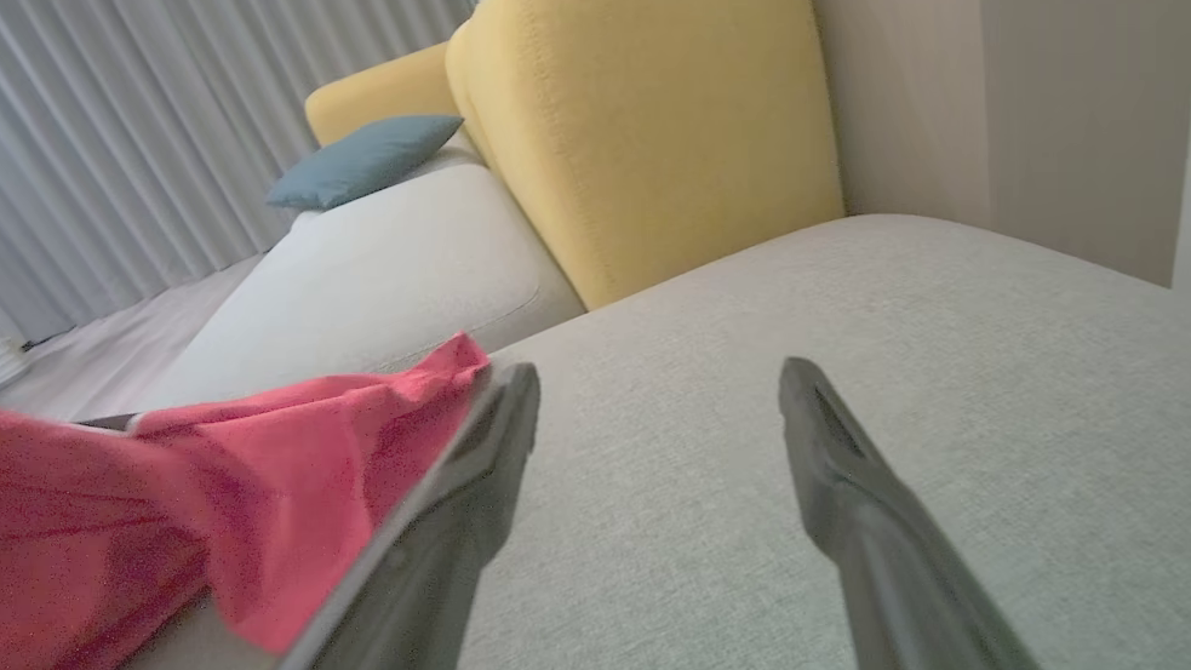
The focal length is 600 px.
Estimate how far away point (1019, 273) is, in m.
0.363
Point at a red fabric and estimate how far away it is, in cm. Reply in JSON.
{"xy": [61, 528], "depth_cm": 24.4}
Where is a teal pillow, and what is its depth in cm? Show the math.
Pixel: (362, 165)
Edge pixels: (283, 206), (449, 116)
Span in the image = sqrt((449 - 283)^2 + (206 - 116)^2) = 189 px
Actual span: about 51.8 cm
Depth = focal length * actual span / span in the image = 600 * 51.8 / 189 = 164.4 cm
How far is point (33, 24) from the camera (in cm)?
271.0
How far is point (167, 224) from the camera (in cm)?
319.3
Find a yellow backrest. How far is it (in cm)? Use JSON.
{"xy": [636, 58], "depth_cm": 53.3}
